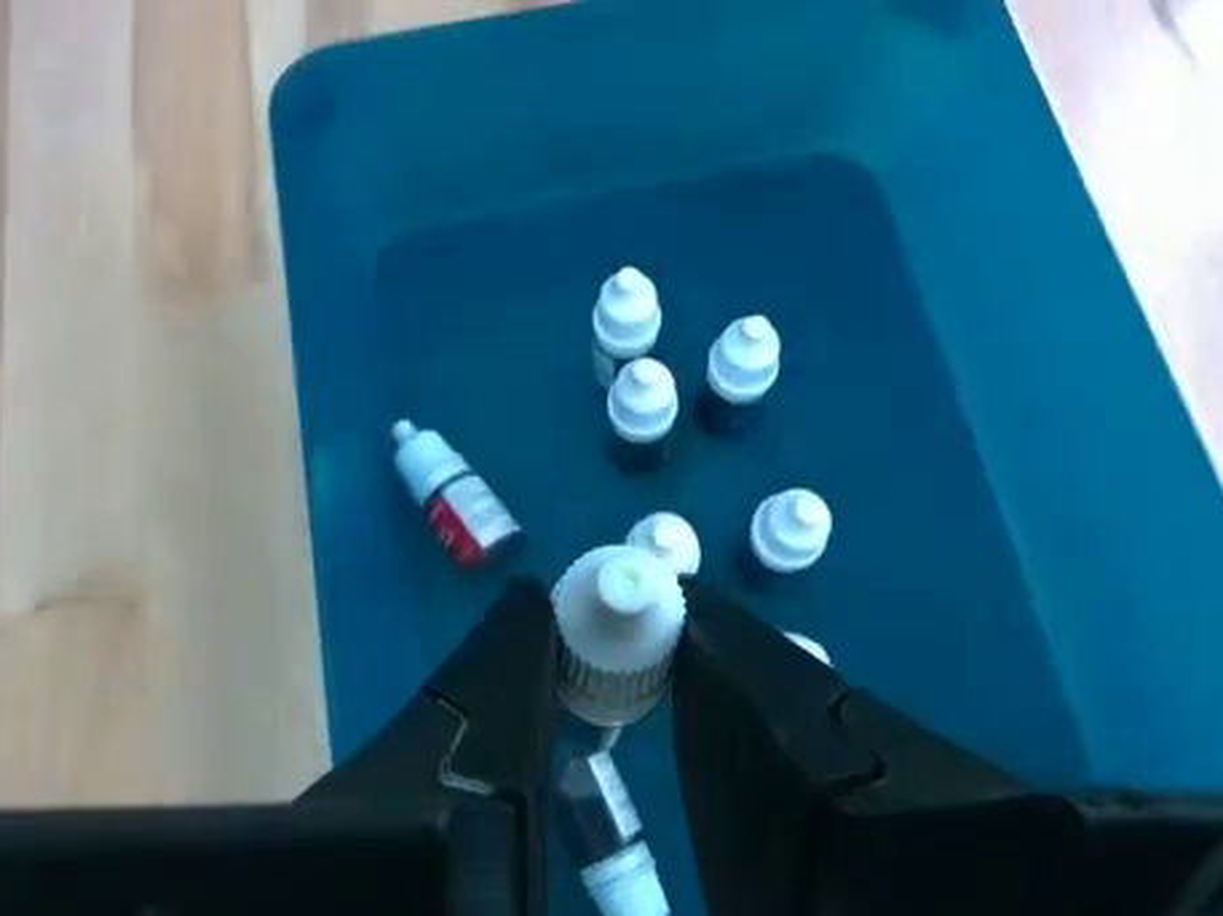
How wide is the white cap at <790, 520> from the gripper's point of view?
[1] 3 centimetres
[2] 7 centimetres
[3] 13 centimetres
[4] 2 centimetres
[4]
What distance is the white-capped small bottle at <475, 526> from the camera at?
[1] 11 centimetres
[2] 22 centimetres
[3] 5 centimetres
[2]
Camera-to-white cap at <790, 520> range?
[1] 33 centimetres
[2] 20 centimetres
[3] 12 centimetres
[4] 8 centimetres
[2]
